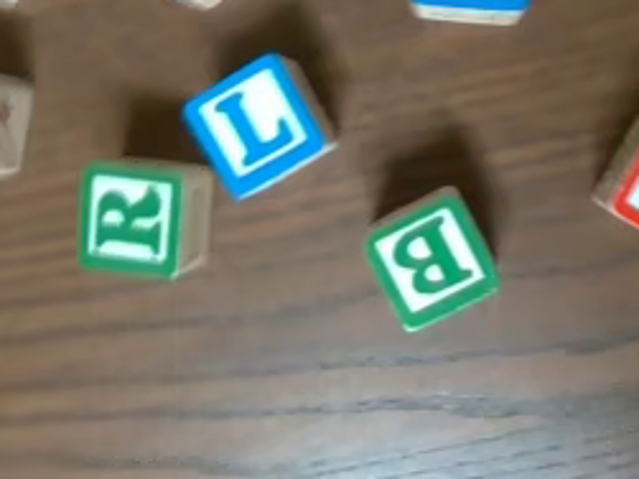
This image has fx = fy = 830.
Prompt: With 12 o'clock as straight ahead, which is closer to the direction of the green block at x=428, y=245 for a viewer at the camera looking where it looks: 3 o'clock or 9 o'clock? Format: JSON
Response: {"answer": "3 o'clock"}

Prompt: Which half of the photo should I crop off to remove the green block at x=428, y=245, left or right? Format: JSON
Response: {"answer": "right"}

